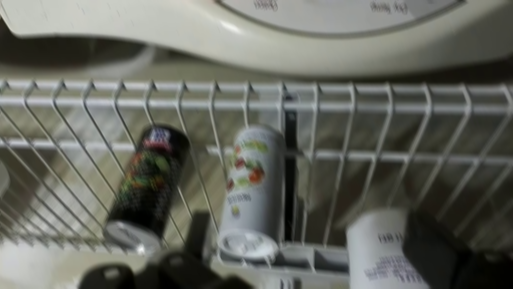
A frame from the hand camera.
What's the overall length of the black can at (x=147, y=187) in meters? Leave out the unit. 0.098
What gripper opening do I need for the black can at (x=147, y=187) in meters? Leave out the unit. 0.038
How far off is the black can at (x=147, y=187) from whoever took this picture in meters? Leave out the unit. 0.249
